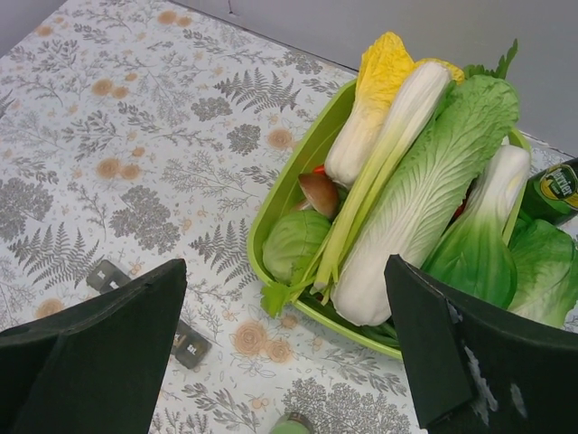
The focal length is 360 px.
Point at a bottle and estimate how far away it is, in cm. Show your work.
Position in the image: (551, 194)
Edges: (548, 168), (548, 221)
Size in the image = 221 - 168 = 53 px
Actual size: about 6.5 cm
Distance from the camera = focal length * actual size / size in the image = 360 * 6.5 / 53 = 44.2 cm
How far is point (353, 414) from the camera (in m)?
0.425
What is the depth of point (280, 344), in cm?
46.1
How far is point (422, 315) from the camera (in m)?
0.109
